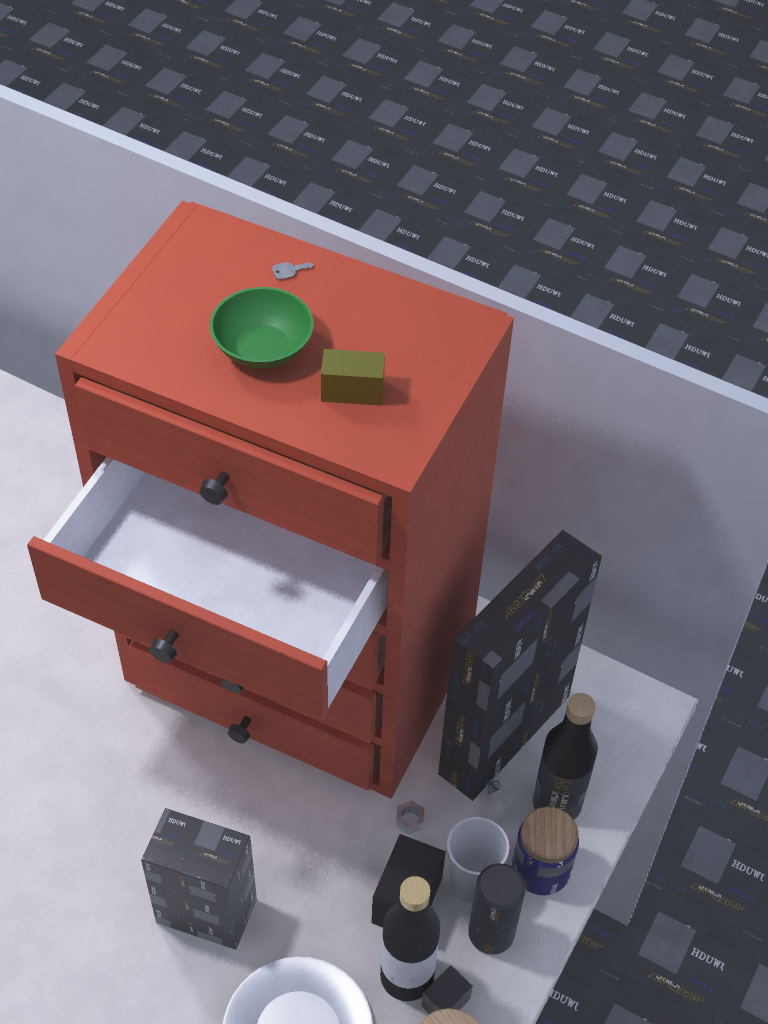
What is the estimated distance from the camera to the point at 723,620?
6.461 ft

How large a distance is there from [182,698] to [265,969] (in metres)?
0.346

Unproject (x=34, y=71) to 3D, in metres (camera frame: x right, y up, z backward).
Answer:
(-0.928, 1.170, -4.125)

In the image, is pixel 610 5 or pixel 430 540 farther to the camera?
pixel 610 5

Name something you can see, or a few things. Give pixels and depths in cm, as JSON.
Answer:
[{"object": "bowl", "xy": [261, 326], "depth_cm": 149.4}, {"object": "bottle", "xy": [568, 759], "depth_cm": 172.9}]

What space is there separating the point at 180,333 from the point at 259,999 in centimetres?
73.9

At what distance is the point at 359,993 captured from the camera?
1.704m

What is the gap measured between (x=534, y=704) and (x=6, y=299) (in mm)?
1024

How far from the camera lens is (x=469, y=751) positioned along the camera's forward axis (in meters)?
1.781

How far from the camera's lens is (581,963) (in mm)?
2691

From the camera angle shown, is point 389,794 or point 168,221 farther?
point 389,794

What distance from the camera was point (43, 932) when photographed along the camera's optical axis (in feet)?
5.746

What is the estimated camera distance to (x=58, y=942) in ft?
5.725

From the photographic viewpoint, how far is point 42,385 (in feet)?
7.956

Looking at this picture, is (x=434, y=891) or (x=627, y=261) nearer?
(x=434, y=891)

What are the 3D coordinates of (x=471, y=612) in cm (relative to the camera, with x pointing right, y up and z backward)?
(10.7, -12.3, -190.1)

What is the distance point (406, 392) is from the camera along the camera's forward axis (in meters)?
1.453

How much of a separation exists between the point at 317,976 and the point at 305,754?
10.29 inches
